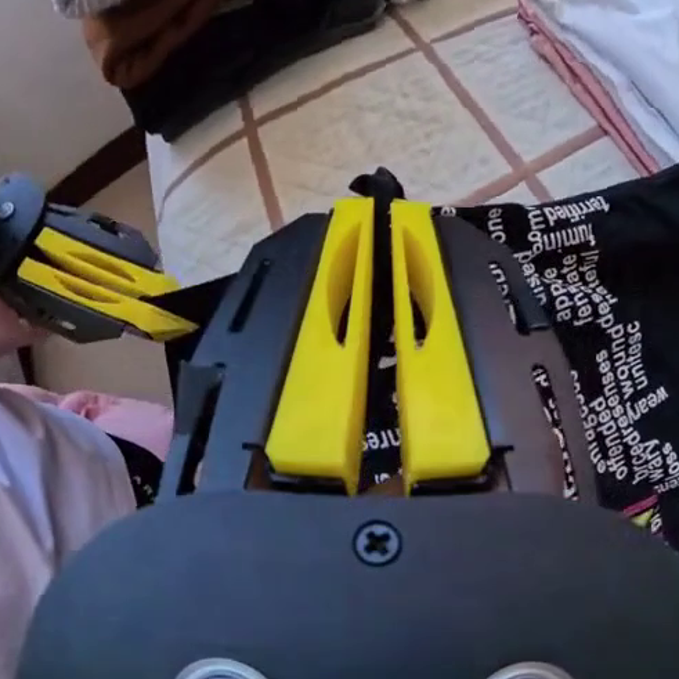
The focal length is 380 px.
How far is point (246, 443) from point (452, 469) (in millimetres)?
37

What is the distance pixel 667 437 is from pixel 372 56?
41.6 centimetres

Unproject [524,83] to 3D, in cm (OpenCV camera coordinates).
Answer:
(16.5, -22.3, 26.6)

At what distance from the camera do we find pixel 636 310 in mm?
211

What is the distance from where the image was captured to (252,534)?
55mm

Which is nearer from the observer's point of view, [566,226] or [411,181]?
[566,226]

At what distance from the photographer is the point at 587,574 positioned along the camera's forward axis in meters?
0.04

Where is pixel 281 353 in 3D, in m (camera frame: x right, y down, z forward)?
(-0.012, 0.003, 0.081)

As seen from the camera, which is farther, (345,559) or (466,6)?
(466,6)

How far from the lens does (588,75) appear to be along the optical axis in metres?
0.24

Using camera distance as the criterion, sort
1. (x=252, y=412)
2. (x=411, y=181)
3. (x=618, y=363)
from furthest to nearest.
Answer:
(x=411, y=181), (x=618, y=363), (x=252, y=412)

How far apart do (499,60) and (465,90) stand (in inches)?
2.20

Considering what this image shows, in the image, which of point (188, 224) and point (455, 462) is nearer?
point (455, 462)

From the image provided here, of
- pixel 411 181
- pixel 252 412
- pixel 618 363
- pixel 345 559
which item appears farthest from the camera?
pixel 411 181

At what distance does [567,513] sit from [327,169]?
0.31 m

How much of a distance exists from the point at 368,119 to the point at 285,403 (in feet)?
1.00

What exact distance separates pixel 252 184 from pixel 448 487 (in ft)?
1.05

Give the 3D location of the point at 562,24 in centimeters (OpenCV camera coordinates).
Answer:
(19.5, -27.1, 22.5)

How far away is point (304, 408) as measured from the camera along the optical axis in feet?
0.24

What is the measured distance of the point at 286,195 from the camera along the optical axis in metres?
0.31

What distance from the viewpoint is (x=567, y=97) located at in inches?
9.92

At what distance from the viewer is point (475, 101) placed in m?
0.28

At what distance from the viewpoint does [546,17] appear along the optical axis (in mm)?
235
